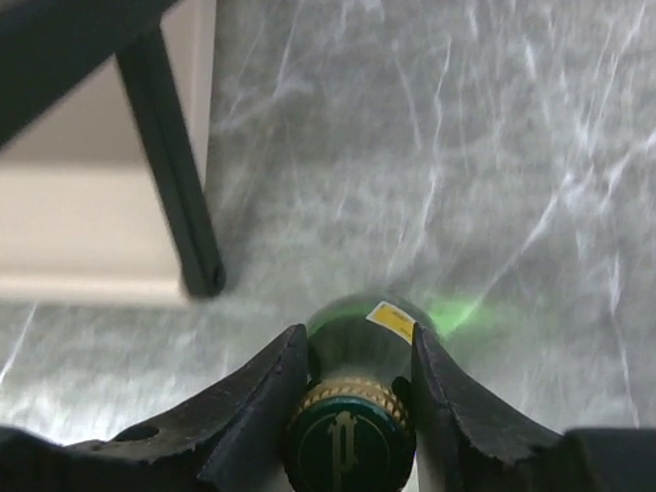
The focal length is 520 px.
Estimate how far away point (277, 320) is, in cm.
29.8
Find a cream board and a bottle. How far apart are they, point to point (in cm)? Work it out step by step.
Cream board: at (61, 219), depth ≈ 28.5 cm
Bottle: at (349, 438), depth ≈ 10.6 cm
Gap in the image plane ≈ 17.9 cm
Depth gap = 28.5 − 10.6 = 17.9 cm
Total distance = √(gap in the image plane² + depth gap²) = √(17.9² + 17.9²) = 25.3 cm
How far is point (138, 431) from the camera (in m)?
0.08
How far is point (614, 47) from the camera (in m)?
0.29
